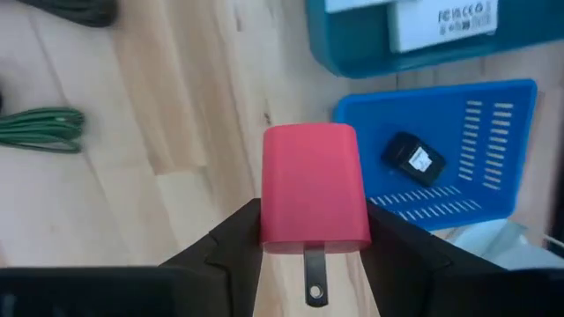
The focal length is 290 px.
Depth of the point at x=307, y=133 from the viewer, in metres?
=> around 0.09m
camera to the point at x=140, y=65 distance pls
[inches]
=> around 8in
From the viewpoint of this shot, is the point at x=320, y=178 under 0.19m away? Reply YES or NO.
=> YES
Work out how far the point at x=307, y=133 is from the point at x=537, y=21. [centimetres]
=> around 29cm
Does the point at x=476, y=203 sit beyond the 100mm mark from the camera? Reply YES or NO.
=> YES
